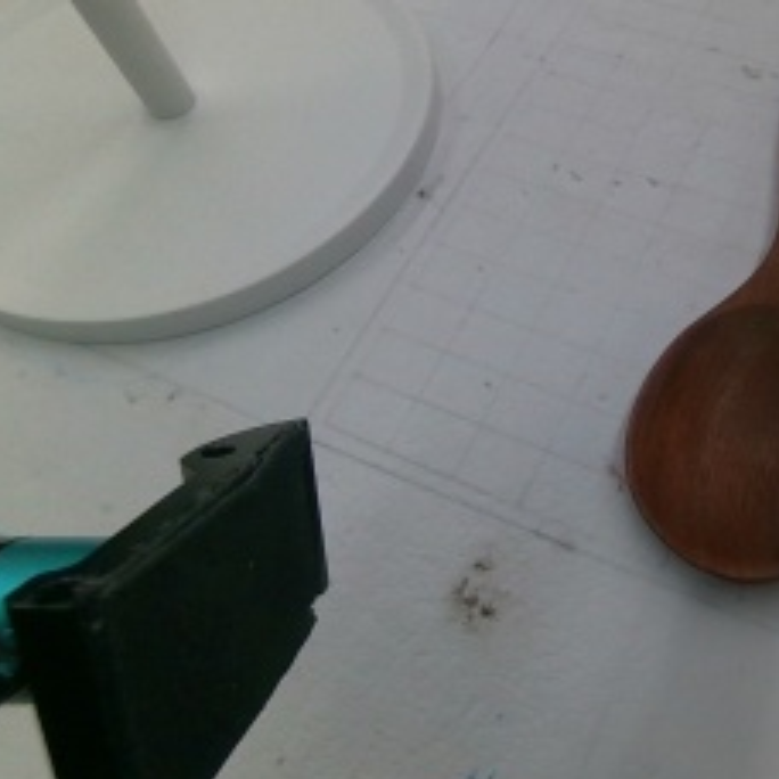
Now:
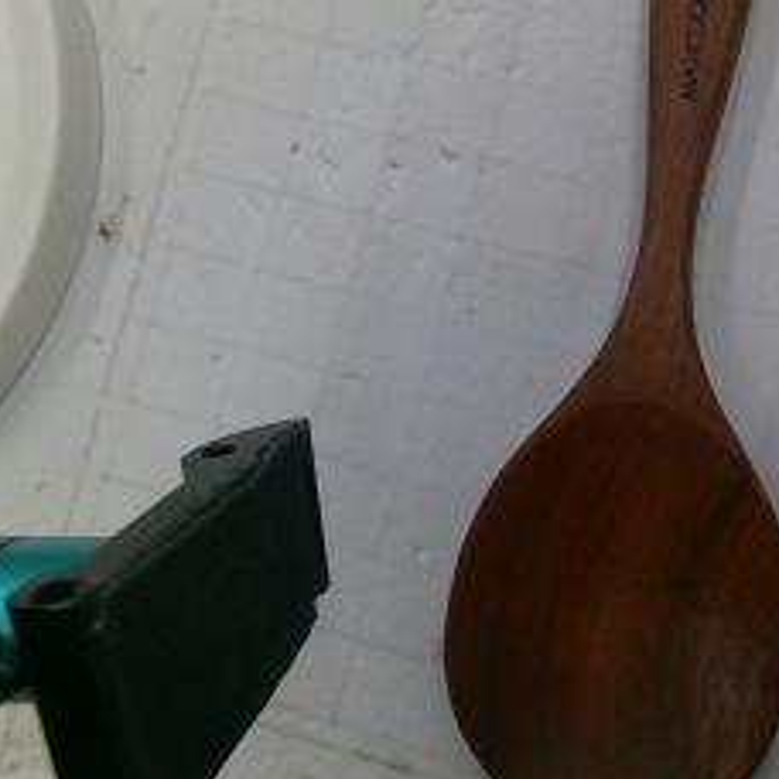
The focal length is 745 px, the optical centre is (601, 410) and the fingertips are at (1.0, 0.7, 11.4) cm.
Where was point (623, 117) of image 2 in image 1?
[765, 177]
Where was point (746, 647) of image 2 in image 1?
out of view
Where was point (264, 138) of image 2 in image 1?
[536, 159]
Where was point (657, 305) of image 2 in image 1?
out of view
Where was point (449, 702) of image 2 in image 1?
[618, 491]
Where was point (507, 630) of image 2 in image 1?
[672, 434]
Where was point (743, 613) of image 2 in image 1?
out of view
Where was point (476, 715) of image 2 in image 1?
[644, 489]
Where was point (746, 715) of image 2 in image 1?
out of view
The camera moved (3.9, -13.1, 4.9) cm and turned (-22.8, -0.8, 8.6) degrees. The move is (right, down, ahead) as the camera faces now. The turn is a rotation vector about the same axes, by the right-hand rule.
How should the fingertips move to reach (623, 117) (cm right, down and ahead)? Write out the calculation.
In image 1: (765, 177)
Lens distortion: small
Without the rotation = (765, 177) rotated by (22.8, 0.8, -8.6) degrees = (747, -252)
Parallax in y = -252 - 117 = -369 px
Pixels from centre = -252 - 410 = -662 px
Depth = (focal length × move down - pixels from centre × move ahead) / parallax = (745 × (-13.1) - (-662) × 4.9) / (-369) = (-9759.5 - (-3243.8)) / (-369) = -6515.7 / (-369) = 17.7 cm
Right of the camera = (x - centre x) × depth / focal length = (623 - 601) × 17.7 / 745 = 0.5 cm
Down from the camera = (y - centre y) × depth / focal length = (117 - 410) × 17.7 / 745 = -7.0 cm
Offset = (right, down, depth) - fingertips = (0.5, -7.0, 17.7) - (1.0, 0.7, 11.4) = (-0.5, -7.7, 6.3) cm
Would the fingertips close on that exact spot? no
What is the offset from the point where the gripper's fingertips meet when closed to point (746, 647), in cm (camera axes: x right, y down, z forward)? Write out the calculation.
In image 1: out of view, so can't triangulate
Depth ≈ 15.5 cm
Right of the camera = (x - centre x) × depth / focal length = (746 - 601) × 15.5 / 745 = 3.0 cm
Down from the camera = (y - centre y) × depth / focal length = (647 - 410) × 15.5 / 745 = 4.9 cm
Offset = (right, down, depth) - fingertips = (3.0, 4.9, 15.5) - (1.0, 0.7, 11.4) = (2.0, 4.2, 4.1) cm
Would the fingertips close on that exact spot? no
